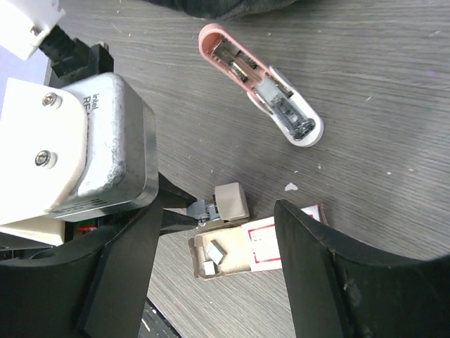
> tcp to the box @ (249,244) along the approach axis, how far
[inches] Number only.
0.6
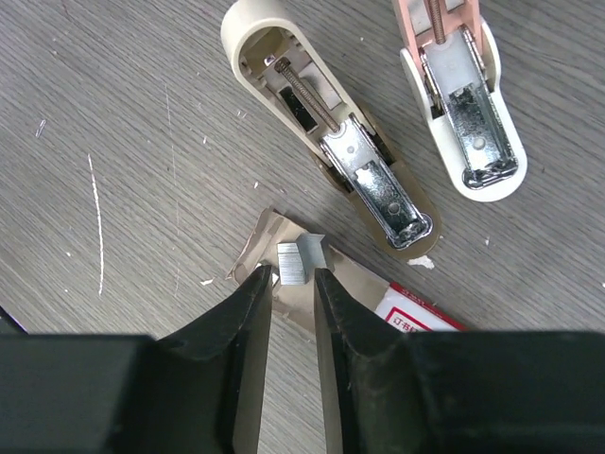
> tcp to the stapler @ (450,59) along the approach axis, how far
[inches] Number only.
1.8
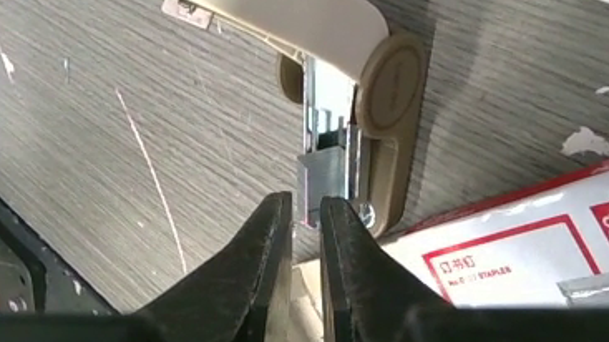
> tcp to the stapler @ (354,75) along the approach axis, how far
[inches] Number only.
0.7
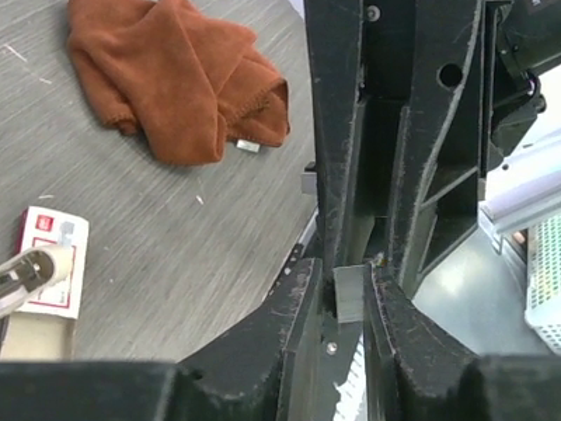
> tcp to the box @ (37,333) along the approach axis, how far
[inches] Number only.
2.6
